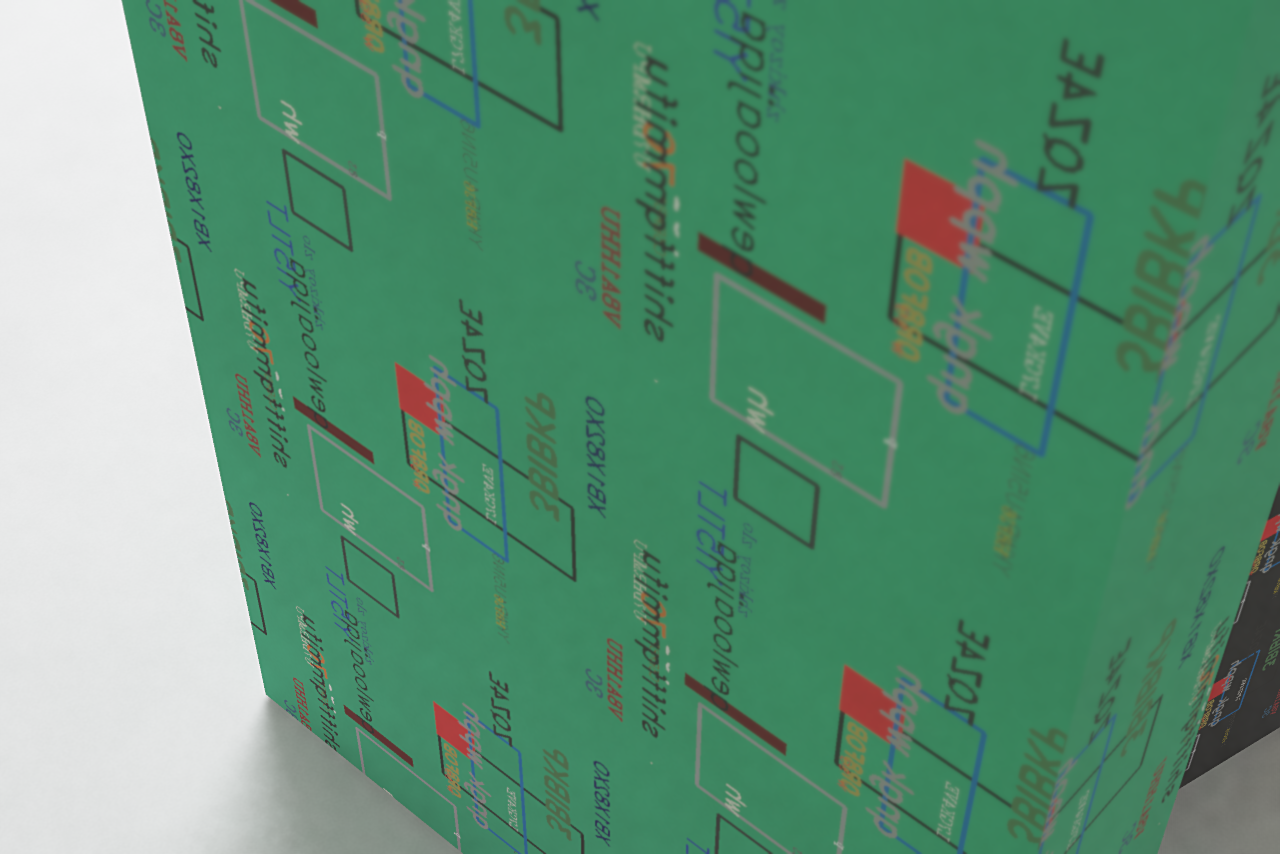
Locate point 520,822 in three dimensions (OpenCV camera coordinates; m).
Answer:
(-0.024, 0.080, 0.430)

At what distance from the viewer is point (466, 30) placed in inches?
11.40

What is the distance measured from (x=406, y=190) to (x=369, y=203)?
1.2cm

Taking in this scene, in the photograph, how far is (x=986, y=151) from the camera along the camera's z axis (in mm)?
235

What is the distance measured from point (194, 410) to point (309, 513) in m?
0.150

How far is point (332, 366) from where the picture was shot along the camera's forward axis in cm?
37.4

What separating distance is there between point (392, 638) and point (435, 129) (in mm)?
144

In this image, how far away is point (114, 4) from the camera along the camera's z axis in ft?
2.231

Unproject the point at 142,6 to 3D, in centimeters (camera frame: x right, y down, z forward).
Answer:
(-8.2, -6.9, 34.8)

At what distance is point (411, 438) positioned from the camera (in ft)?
1.209

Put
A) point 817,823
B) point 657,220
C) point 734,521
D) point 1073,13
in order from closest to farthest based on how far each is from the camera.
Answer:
point 1073,13
point 657,220
point 734,521
point 817,823

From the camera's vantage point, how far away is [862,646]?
12.10 inches

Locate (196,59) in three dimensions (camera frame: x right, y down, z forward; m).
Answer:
(-0.072, -0.060, 0.346)

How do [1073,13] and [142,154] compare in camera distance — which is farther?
[142,154]

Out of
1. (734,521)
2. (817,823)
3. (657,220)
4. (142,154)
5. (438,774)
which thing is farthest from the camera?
(142,154)

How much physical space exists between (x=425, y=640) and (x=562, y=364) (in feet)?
0.357

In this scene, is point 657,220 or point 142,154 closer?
point 657,220

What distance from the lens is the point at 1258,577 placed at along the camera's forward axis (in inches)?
16.66

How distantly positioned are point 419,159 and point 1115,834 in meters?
0.154

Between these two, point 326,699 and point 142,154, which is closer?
point 326,699

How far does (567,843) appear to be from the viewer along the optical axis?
42.0 cm

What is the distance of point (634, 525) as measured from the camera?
333 mm

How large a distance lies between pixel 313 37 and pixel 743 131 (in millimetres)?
86
